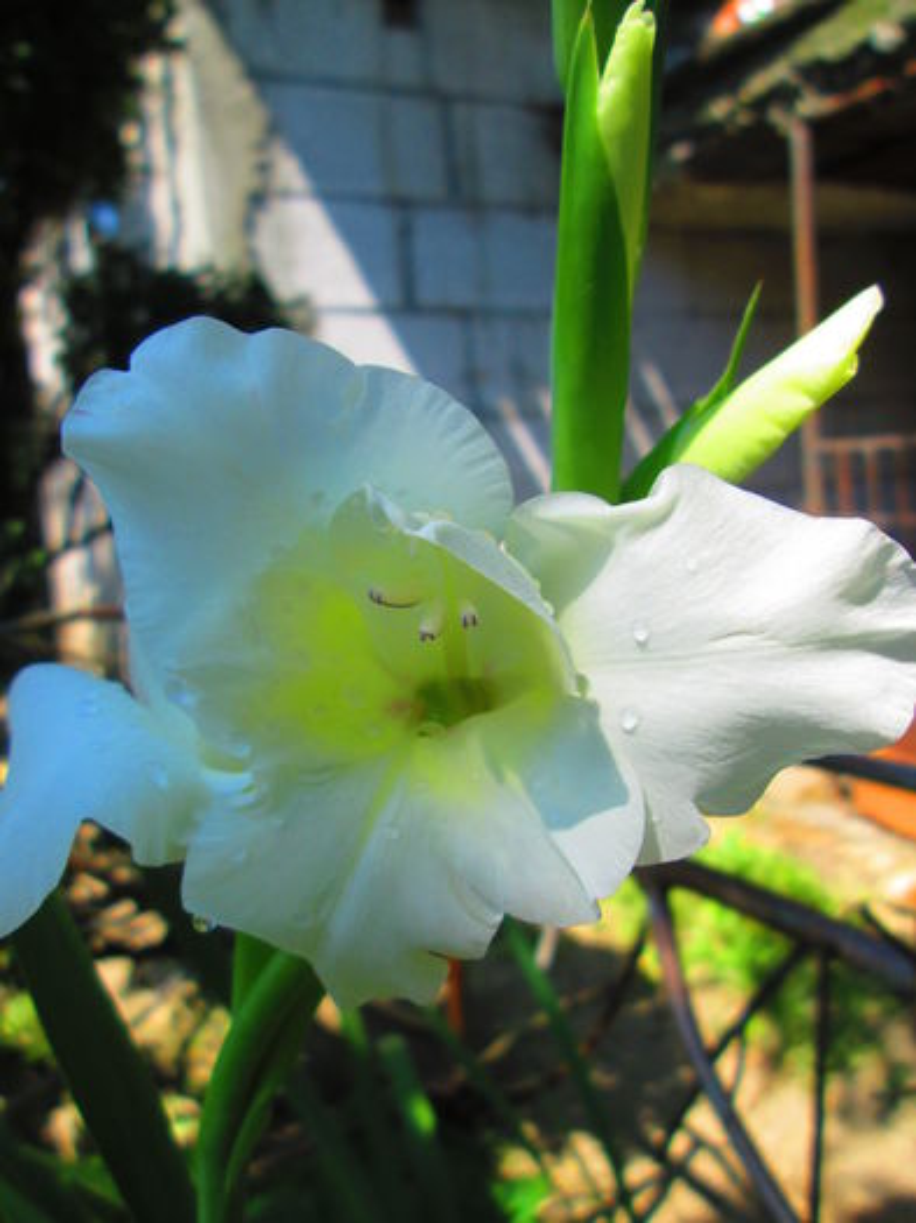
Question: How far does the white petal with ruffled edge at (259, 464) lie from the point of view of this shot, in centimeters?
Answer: 23.9cm

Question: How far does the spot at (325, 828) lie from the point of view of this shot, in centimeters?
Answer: 23.0cm

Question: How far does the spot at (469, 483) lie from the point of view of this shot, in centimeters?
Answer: 24.3cm

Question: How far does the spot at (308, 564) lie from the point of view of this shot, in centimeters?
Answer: 24.8cm

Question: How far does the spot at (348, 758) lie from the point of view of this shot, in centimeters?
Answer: 24.4cm

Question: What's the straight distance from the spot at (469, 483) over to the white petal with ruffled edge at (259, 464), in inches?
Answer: 1.3in

